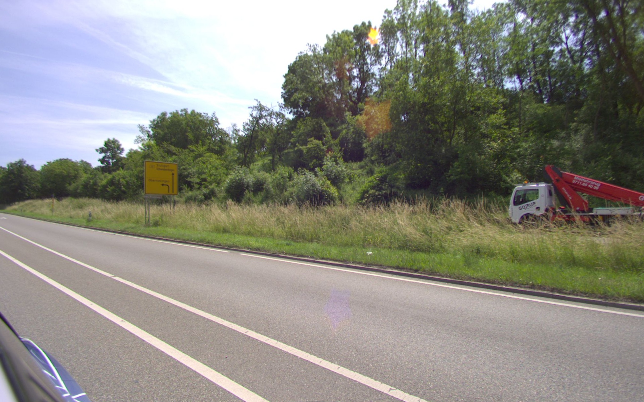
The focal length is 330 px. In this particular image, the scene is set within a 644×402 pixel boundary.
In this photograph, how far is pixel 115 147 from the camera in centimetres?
7806

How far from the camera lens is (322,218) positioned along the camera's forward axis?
1220cm

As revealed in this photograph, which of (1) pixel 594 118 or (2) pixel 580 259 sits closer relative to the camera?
(2) pixel 580 259

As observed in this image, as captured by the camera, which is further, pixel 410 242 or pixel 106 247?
pixel 106 247

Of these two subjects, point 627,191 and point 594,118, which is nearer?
point 627,191

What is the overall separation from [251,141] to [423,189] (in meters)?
28.8

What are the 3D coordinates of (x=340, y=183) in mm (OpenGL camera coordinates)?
(2019, 1386, -28819)

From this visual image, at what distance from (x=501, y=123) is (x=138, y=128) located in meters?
67.4

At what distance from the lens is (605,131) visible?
28.1 meters

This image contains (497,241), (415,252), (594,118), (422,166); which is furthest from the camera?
(594,118)

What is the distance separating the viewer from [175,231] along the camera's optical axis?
661 inches

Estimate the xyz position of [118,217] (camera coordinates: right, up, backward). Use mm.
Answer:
(-15446, -1335, -26002)

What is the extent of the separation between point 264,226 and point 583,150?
28.3 metres

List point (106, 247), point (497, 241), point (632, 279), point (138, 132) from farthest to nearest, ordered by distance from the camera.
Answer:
1. point (138, 132)
2. point (106, 247)
3. point (497, 241)
4. point (632, 279)

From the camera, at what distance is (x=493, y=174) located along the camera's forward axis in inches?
945

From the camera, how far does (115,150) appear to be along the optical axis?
77.0m

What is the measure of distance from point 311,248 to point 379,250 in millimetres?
1938

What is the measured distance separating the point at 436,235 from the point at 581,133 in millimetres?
35086

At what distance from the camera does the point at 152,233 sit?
52.6 feet

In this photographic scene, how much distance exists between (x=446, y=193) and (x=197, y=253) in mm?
20017

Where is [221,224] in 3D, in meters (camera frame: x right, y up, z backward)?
(-4.47, -1.11, -15.64)

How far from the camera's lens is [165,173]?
21.1 metres

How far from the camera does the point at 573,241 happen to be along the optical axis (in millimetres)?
8138
